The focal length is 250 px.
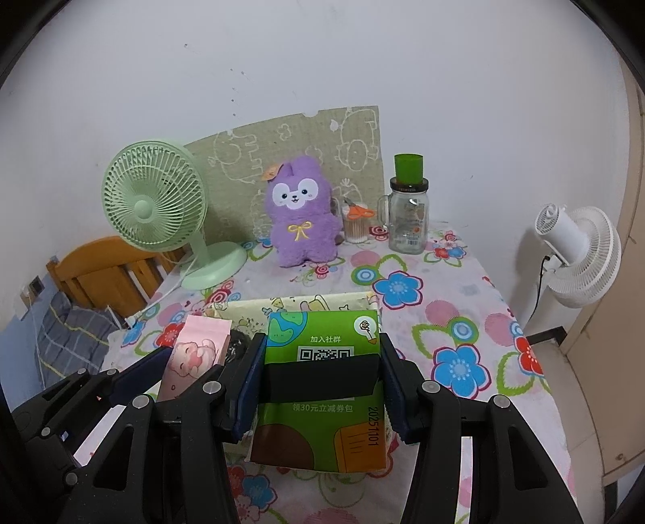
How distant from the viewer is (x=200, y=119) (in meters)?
0.432

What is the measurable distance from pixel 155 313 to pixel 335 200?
47.1cm

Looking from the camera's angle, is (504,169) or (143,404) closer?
(143,404)

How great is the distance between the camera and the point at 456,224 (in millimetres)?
564

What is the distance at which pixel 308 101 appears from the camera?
419 mm

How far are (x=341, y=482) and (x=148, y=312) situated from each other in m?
0.491

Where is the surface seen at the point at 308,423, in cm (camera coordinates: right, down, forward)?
(-0.4, 5.7, 8.4)

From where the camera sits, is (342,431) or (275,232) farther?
(275,232)

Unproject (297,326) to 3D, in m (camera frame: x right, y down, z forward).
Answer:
(-0.010, 0.022, 0.110)

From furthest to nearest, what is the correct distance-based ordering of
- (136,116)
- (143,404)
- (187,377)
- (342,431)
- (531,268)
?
(531,268)
(136,116)
(187,377)
(342,431)
(143,404)

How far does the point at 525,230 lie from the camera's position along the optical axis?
1.795 feet

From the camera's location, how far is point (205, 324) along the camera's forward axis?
0.147 metres

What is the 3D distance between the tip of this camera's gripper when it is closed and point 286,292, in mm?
311

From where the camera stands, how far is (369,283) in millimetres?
415

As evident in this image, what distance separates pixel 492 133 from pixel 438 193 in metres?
0.220

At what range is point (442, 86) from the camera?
1.204 ft

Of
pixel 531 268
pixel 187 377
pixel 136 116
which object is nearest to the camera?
pixel 187 377

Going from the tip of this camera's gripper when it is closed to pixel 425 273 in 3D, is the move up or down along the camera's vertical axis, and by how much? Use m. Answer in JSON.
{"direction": "up", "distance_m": 0.040}

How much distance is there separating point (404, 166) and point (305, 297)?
28.7cm

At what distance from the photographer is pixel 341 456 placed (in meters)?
0.075

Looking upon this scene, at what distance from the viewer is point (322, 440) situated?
0.261 feet

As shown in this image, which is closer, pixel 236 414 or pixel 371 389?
pixel 236 414

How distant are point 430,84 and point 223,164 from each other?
1.636 ft

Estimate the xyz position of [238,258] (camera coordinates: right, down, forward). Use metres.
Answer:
(-0.181, -0.038, 0.530)

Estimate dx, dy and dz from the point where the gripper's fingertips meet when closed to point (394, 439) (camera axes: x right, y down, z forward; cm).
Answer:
(7.6, 13.3, 8.0)

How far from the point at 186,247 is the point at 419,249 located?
61.0cm

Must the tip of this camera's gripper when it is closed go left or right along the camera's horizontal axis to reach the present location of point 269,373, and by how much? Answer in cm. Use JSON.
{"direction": "left", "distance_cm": 2.2}
